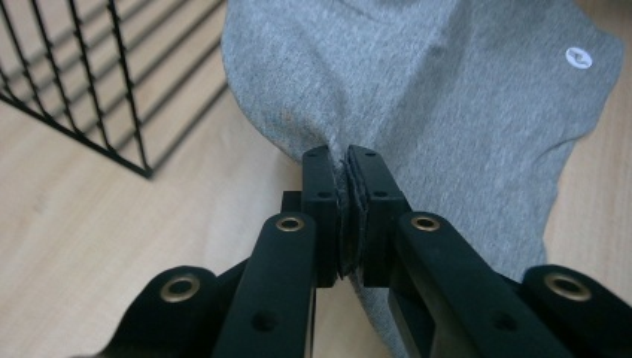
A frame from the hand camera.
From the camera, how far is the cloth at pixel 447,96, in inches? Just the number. 7.8
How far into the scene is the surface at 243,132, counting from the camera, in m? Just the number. 0.212
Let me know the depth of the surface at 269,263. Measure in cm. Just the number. 6.3
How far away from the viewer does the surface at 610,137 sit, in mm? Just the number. 199
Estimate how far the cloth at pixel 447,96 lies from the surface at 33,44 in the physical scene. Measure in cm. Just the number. 33.0
